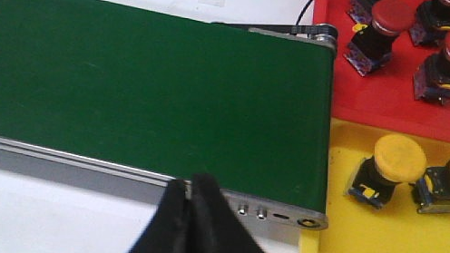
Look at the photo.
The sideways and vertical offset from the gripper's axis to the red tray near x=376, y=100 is 7.2 in to the right and 3.7 in down.
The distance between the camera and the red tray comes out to 17.5 in.
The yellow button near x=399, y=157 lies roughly 10.3 in from the fingertips.
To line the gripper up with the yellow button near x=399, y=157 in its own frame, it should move 5.9 in to the right and 3.5 in down.
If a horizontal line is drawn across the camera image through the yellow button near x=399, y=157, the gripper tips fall below it.
